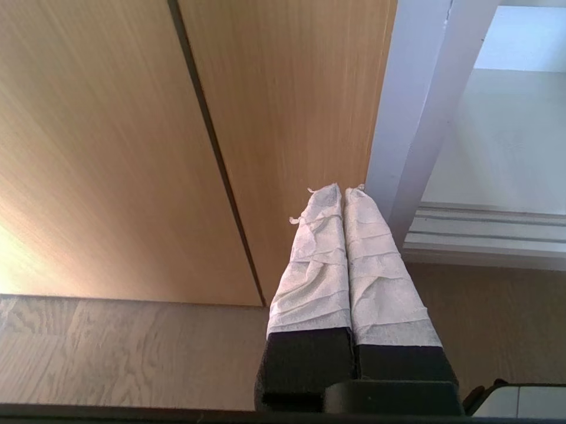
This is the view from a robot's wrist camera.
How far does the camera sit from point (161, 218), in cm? 51.8 centimetres
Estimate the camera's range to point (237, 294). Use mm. 727 millimetres
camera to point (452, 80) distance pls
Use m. 0.439 metres
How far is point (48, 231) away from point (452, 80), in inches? 23.3 inches
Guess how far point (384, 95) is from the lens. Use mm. 443 millimetres
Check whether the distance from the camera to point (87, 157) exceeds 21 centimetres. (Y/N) Y
